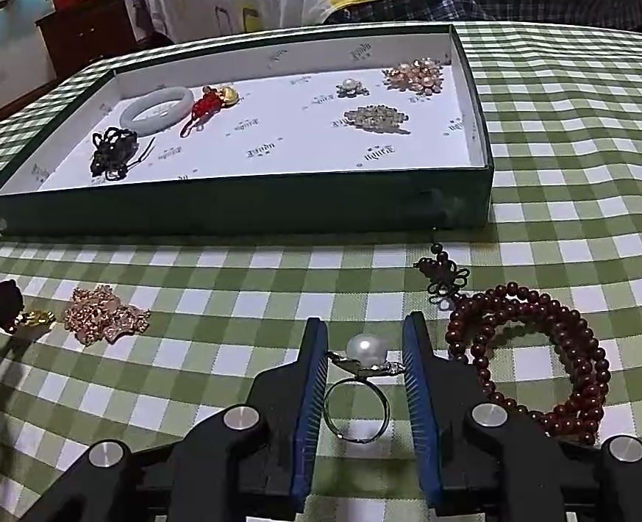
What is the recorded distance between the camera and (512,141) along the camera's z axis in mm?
249

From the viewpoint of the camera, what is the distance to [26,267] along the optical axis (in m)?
0.242

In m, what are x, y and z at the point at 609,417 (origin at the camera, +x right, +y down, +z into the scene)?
(0.097, 0.057, 0.126)

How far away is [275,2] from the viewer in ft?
1.982

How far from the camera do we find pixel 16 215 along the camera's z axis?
0.249 m

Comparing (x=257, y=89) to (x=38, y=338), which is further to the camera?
(x=257, y=89)

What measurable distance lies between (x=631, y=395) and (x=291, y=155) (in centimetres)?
22.2

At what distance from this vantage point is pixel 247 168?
0.883 feet

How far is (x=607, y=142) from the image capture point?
229 millimetres

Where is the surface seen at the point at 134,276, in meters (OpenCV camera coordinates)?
(-0.096, 0.009, 0.220)

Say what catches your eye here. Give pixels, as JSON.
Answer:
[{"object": "dark bead bracelet", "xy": [544, 367]}, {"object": "pearl ring", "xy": [364, 367]}]

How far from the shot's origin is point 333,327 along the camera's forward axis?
0.587 ft

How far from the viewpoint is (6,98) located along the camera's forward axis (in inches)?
78.60

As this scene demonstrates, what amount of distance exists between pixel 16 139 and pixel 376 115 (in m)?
0.402

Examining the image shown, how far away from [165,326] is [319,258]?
77mm

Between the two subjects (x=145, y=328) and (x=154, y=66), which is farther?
(x=154, y=66)

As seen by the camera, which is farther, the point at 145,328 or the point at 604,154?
the point at 604,154

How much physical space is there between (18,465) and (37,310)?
89mm
